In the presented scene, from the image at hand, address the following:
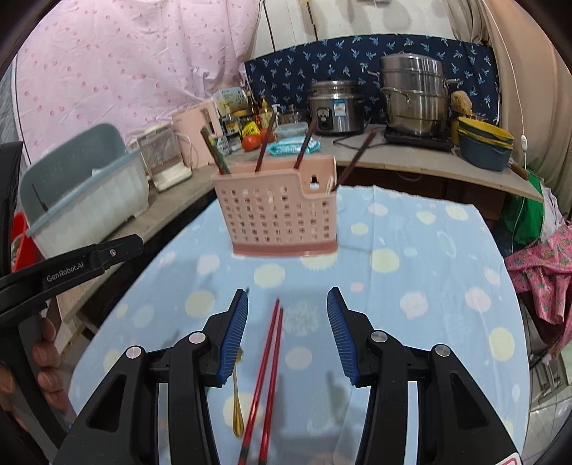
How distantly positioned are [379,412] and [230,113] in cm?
122.4

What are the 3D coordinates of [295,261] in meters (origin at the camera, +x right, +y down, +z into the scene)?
(0.012, 0.033, 0.358)

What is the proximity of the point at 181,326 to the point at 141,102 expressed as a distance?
876 millimetres

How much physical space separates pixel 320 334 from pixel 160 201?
0.587 m

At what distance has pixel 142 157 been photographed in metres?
0.633

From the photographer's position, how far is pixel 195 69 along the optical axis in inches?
32.16

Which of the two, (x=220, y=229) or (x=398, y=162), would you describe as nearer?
(x=220, y=229)

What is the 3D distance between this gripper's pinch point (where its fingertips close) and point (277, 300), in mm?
179

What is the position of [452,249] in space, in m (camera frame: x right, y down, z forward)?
(0.293, 0.016, 0.313)

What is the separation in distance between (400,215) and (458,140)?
2.181 ft

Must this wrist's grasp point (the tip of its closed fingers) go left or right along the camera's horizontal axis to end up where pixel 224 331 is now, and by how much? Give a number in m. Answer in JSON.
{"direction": "left", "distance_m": 0.027}

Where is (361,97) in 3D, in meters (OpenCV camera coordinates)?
(0.331, -0.641, 0.801)

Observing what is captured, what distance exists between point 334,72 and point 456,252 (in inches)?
42.95

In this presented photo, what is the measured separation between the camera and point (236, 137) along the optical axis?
3.138 ft

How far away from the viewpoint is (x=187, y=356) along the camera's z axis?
0.064 m

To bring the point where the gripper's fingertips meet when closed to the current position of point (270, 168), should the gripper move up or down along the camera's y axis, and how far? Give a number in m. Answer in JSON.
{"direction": "up", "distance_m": 0.154}

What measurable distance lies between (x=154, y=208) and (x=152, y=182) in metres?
0.266

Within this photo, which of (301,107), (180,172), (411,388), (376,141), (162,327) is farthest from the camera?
(301,107)

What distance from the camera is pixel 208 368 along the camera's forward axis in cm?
6.4

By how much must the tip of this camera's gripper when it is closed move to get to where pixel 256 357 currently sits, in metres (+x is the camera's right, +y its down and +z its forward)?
(-0.039, 0.105, 0.110)

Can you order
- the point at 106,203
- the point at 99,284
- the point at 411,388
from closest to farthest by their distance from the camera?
the point at 411,388
the point at 99,284
the point at 106,203

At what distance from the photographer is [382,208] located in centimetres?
44.1

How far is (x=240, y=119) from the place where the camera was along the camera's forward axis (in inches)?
40.80

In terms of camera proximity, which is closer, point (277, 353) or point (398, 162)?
point (277, 353)

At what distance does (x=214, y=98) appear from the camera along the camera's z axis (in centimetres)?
102.1

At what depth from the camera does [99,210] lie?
404 millimetres

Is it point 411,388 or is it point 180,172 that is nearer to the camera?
point 411,388
